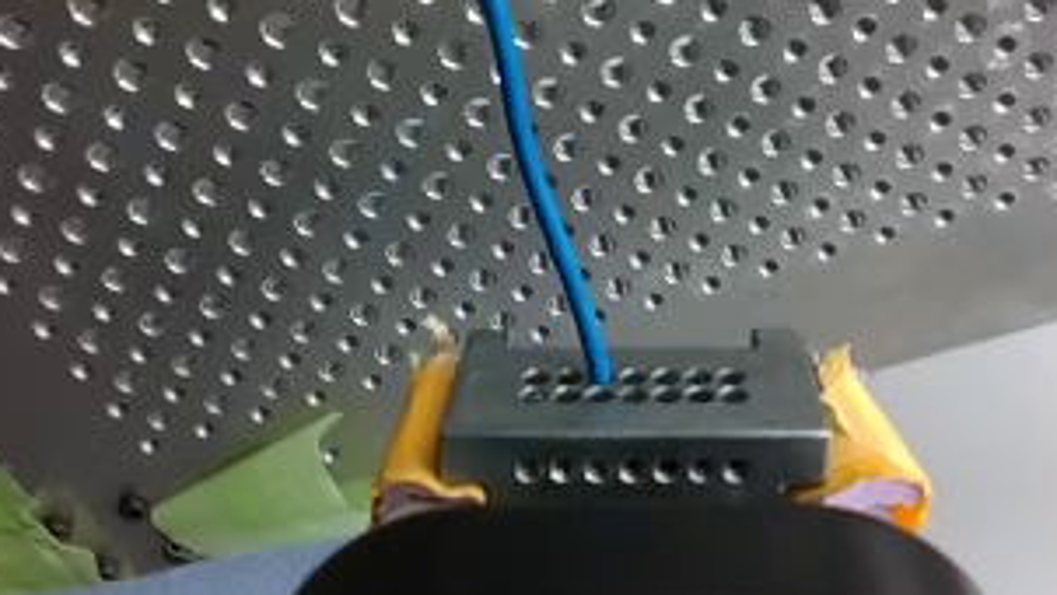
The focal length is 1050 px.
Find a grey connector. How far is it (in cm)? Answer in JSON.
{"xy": [638, 404], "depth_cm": 11.5}
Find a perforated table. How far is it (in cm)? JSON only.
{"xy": [950, 61], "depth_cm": 31.0}
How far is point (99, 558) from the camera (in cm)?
40.1
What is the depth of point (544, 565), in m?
0.080
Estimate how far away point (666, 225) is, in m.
0.339
